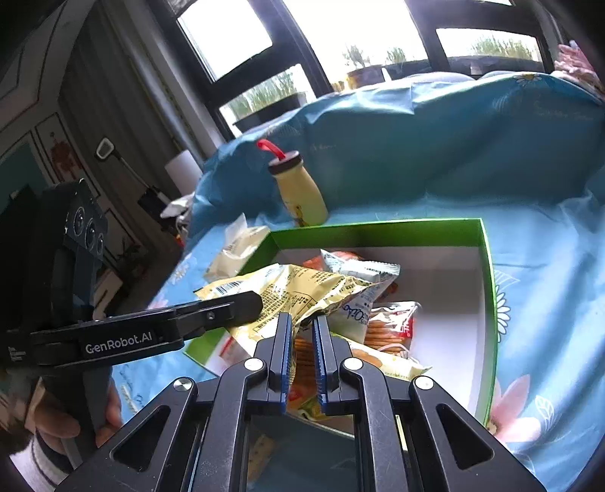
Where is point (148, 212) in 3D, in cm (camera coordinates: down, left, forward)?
(-28.3, 92.0, 118.0)

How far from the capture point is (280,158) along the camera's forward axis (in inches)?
14.62

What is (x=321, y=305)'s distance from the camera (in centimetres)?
12.2

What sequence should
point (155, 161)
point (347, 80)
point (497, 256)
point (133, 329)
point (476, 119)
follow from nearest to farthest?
1. point (133, 329)
2. point (497, 256)
3. point (476, 119)
4. point (347, 80)
5. point (155, 161)

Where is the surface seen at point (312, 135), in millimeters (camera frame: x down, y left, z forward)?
(-263, -26, 447)

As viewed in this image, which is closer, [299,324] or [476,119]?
[299,324]

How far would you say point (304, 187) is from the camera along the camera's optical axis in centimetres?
38.7

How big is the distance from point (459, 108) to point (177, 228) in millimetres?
898

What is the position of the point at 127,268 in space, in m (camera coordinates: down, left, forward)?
(0.099, 1.758, 1.906)

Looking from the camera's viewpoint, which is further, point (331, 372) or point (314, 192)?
point (314, 192)

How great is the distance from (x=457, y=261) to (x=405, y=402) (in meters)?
0.212

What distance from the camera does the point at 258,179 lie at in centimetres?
57.0

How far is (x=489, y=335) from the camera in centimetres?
11.8

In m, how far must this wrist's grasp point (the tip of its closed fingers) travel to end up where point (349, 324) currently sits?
0.048

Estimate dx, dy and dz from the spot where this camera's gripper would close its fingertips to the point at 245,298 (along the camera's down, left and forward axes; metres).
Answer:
(-0.012, 0.036, 0.015)

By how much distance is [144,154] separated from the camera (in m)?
1.213

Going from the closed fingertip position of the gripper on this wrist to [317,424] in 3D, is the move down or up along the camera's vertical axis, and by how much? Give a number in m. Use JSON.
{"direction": "down", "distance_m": 0.065}

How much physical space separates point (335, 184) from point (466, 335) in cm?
36.3

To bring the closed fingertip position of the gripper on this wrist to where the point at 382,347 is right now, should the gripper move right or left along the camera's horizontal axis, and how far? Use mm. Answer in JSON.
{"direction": "right", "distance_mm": 61}

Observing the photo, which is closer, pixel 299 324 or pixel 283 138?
pixel 299 324

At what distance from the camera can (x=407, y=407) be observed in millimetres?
61

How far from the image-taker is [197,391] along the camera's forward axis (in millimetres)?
66

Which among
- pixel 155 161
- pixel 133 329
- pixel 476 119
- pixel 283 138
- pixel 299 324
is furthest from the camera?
pixel 155 161

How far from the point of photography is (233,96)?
1.050 metres

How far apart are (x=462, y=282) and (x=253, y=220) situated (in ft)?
1.537

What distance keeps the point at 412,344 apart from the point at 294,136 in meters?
0.464

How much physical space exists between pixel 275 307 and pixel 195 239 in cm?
62.6
